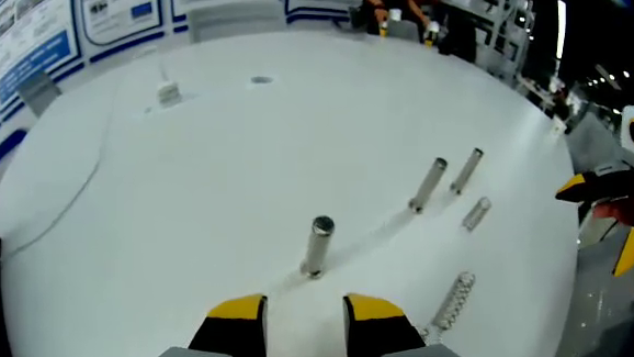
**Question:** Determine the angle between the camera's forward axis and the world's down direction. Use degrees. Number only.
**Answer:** 46

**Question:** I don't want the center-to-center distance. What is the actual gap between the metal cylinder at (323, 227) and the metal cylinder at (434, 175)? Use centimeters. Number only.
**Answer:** 10.5

